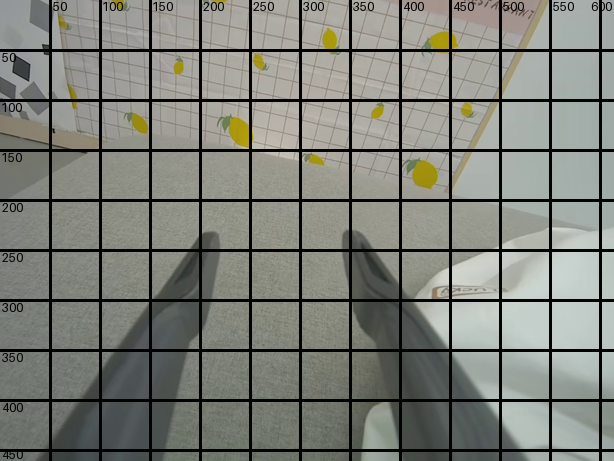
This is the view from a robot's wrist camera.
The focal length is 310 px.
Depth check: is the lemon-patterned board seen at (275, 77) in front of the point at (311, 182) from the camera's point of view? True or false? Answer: False
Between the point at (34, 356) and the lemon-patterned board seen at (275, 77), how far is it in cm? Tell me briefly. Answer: Around 86.2 cm, point to point.
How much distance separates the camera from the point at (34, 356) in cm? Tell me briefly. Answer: Depth: 16.5 cm.
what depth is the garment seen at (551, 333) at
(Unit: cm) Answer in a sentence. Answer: The camera is 18.4 cm from the garment seen at (551, 333).
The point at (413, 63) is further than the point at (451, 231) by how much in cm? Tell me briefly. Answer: 45.1 cm more distance.
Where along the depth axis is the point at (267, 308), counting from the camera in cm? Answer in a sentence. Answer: Its depth is about 22.9 cm.
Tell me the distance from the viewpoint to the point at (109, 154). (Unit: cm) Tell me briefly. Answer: Estimated at 38.0 cm.
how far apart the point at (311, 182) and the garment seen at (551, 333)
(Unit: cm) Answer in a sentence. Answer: That's roughly 28.4 cm.
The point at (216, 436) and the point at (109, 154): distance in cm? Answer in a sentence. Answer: It's about 37.1 cm.
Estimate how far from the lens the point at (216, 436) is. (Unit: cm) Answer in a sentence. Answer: It's 16.3 cm away.
